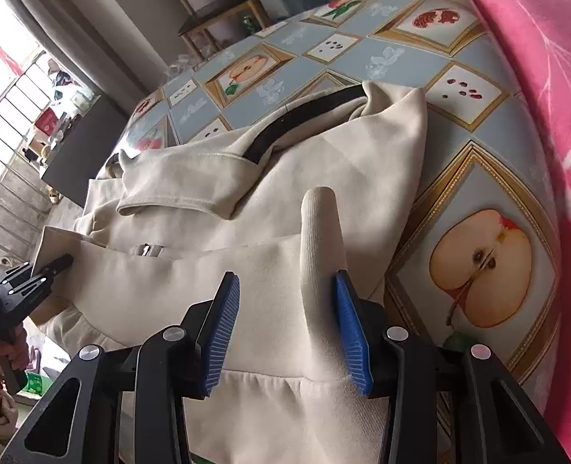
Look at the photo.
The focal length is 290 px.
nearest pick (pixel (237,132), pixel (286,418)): pixel (286,418)
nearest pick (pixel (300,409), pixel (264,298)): pixel (300,409)
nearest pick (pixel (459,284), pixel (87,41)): pixel (459,284)
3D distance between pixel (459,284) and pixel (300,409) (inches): 4
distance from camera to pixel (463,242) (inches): 6
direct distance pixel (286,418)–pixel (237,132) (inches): 10
